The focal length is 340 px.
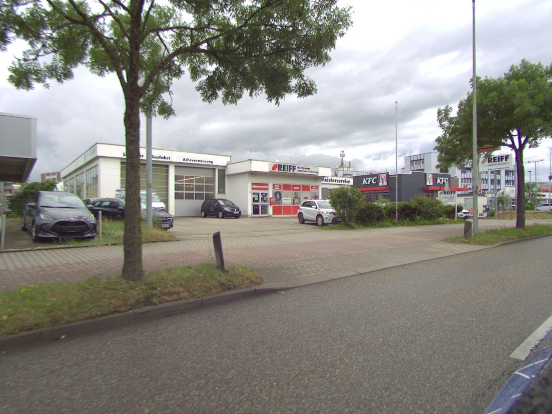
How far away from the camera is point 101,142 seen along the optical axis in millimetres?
24156

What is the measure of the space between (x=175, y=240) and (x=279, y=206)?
798 inches

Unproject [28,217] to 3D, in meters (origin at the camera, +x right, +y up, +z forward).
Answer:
(-8.34, -0.33, 10.94)

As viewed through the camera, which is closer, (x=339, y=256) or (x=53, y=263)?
(x=53, y=263)

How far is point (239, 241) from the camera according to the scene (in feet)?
38.7

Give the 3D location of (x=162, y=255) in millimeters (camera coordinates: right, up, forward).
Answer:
(-2892, -1197, 8545)

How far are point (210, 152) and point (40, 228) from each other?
68.9 ft

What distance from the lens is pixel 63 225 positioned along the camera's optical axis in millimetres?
9820

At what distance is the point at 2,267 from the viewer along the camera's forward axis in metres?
6.68

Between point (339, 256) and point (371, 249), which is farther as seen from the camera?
point (371, 249)

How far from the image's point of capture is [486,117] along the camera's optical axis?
16893mm

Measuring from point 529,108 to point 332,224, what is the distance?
10.2 m

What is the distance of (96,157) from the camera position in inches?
989

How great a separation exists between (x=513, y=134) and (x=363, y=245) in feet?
40.4

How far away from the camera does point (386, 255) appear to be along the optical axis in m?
9.93

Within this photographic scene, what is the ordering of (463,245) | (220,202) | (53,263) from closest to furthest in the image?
(53,263) < (463,245) < (220,202)

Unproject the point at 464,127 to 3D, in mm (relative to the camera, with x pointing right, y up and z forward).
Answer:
(9747, 3983, 18521)

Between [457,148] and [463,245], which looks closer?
[463,245]

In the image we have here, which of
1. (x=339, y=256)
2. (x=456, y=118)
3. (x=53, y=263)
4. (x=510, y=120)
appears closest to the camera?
(x=53, y=263)

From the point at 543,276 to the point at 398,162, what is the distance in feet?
54.7

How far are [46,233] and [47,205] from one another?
2389 millimetres

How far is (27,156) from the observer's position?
1229 cm

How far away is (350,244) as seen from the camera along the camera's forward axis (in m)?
11.8
